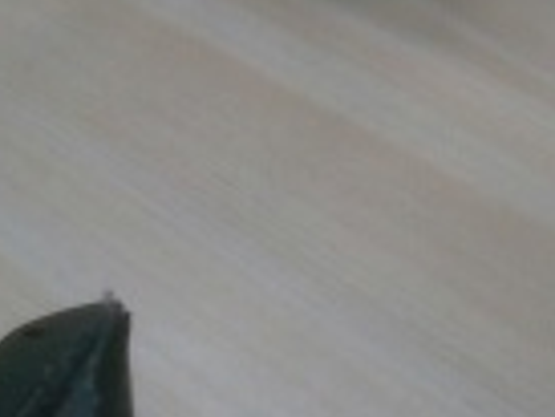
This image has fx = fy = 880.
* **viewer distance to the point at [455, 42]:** 24.1 centimetres
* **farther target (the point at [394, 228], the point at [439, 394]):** The point at [394, 228]
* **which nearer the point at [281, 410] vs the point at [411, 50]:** The point at [281, 410]
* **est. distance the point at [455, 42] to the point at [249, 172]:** 7.0 centimetres
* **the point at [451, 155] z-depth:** 21.5 centimetres
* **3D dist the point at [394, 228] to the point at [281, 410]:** 5.2 centimetres
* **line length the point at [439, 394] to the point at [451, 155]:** 6.6 centimetres
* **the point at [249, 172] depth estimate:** 21.9 centimetres
